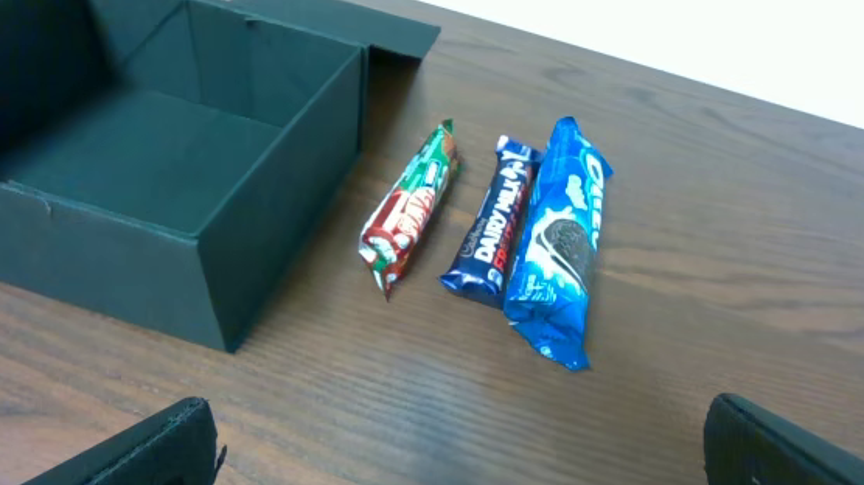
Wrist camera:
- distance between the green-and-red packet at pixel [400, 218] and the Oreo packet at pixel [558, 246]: 9 centimetres
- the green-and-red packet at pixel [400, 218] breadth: 3 centimetres
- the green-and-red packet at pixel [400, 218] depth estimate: 29 centimetres
